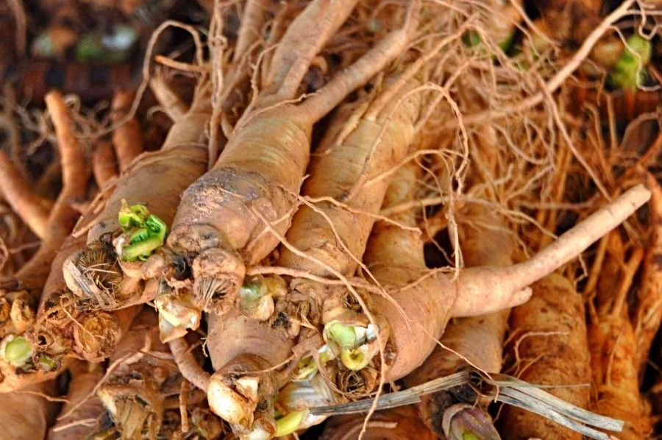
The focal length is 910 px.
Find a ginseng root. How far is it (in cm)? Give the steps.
Position in the image: (470, 280)
Edges: (375, 313), (649, 196)
Size in the image = sqrt((649 - 375)^2 + (313 - 196)^2) = 298 px
Actual size: about 10.6 cm
Depth = focal length * actual size / size in the image = 910 * 10.6 / 298 = 32.4 cm
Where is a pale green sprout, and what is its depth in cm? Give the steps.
Position in the image: (140, 232)
Edges: (136, 204), (143, 260)
Size in the image = sqrt((143 - 136)^2 + (260 - 204)^2) = 56 px
Actual size: about 1.6 cm
Depth = focal length * actual size / size in the image = 910 * 1.6 / 56 = 26.0 cm
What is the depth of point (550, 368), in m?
0.342
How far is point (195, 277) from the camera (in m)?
0.256
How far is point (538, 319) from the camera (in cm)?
36.3
